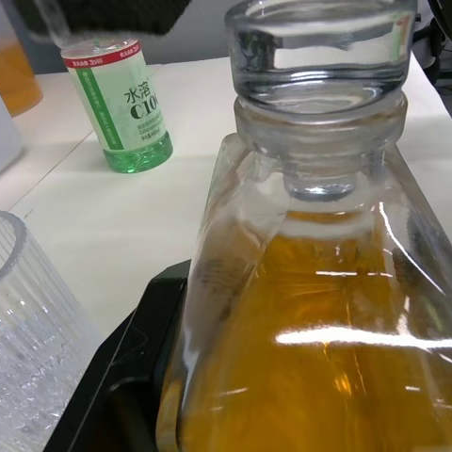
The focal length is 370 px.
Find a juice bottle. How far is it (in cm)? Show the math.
Location: (120, 107)
Edges: (87, 113), (154, 90)
Apparent span = √((154 - 87)² + (113 - 90)²) = 71 px
Real span ≈ 6.0 cm
Depth = focal length × real span / apparent span = 370 × 6.0 / 71 = 31.3 cm
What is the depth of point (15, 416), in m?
0.124
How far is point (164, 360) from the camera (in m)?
0.061
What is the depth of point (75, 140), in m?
0.412
